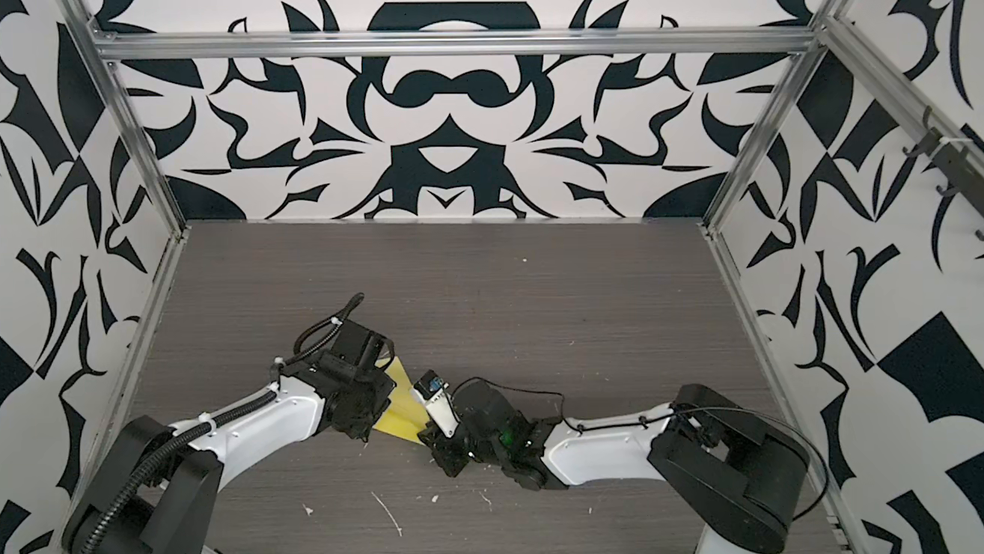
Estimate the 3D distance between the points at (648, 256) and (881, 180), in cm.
45.4
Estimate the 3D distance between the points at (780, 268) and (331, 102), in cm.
88.7
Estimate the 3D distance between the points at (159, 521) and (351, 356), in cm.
31.5
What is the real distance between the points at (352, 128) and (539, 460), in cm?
73.5
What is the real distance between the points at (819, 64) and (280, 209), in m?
1.064
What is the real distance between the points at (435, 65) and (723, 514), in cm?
82.2
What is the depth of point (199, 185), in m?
1.209
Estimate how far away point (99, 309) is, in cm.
101.1
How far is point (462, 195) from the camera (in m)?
1.241
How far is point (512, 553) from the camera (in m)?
0.816
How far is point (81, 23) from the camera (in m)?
0.920
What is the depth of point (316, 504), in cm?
86.1
